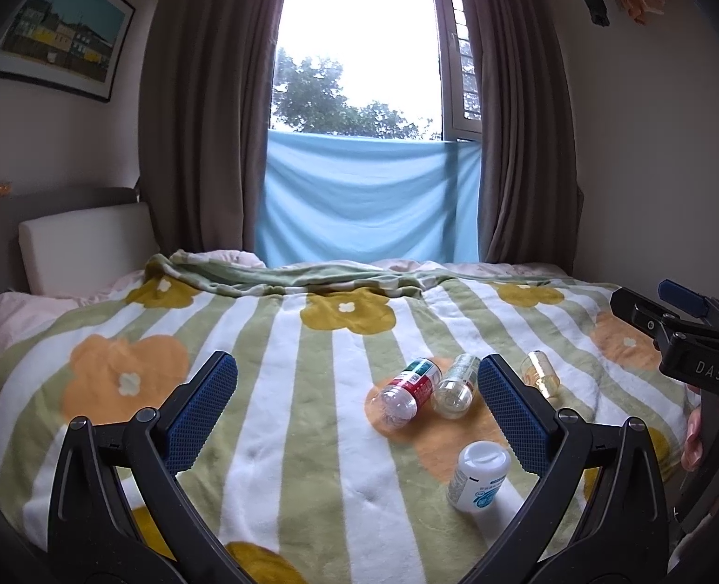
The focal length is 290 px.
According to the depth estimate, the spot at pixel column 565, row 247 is 126.0 cm from the camera.
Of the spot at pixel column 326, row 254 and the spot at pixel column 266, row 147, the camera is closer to the spot at pixel column 266, row 147.
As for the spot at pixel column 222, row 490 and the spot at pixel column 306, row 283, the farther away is the spot at pixel column 306, row 283.
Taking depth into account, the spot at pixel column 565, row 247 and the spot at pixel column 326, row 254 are 127.3 cm apart.
